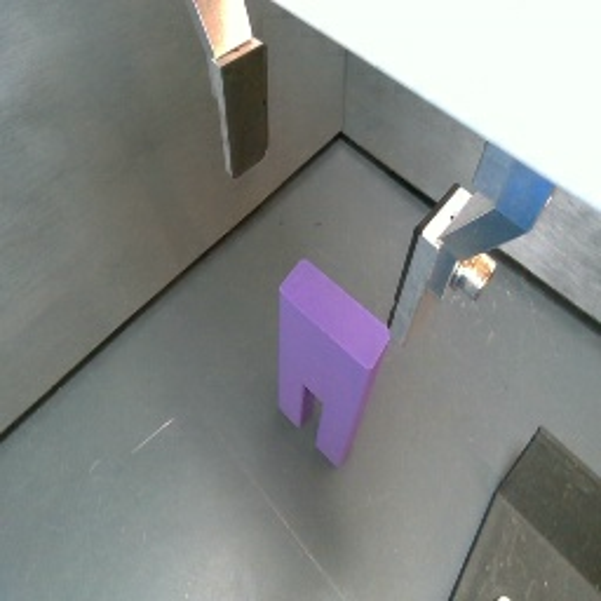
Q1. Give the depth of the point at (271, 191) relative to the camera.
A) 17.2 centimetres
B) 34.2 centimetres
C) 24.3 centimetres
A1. B

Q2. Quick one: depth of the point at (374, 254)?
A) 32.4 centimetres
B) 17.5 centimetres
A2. A

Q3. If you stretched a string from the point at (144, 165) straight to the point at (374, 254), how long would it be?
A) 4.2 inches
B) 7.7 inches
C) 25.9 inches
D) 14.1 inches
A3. B

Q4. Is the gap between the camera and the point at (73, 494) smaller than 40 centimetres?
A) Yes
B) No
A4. A

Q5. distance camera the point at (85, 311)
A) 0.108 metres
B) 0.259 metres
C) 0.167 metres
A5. B

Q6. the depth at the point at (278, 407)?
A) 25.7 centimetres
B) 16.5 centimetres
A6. A

